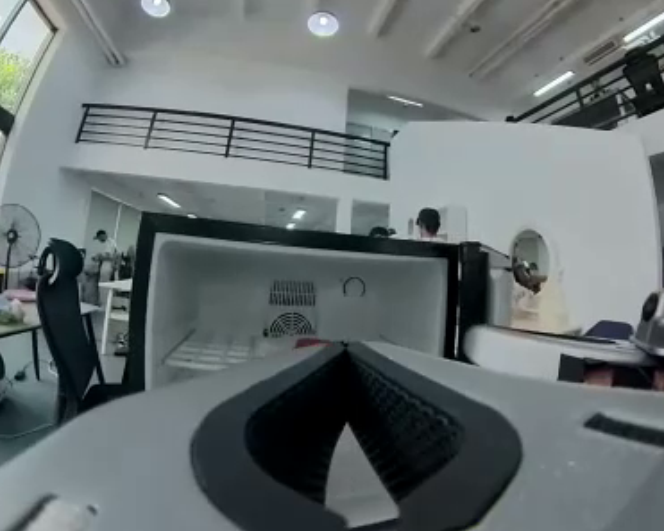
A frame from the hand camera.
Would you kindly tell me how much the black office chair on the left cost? I'm sorry, but the photo can't tell me what the chair cost.
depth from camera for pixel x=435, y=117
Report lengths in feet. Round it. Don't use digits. seventeen feet
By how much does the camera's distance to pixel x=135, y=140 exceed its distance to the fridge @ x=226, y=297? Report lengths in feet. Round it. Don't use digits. eleven feet
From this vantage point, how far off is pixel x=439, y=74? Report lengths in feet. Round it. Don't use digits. sixteen feet
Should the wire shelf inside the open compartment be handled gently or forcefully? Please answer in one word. Gently
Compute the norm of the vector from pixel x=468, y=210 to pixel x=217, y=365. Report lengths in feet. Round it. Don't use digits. ten feet
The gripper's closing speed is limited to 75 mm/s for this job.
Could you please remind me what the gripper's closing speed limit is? 75 mm/s
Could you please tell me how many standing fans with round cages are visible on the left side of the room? Just one
